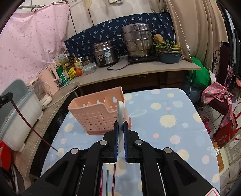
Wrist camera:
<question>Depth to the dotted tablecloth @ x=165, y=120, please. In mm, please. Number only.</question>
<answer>311</answer>
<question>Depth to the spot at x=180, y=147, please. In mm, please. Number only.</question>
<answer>217</answer>
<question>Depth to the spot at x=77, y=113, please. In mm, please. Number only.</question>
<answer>280</answer>
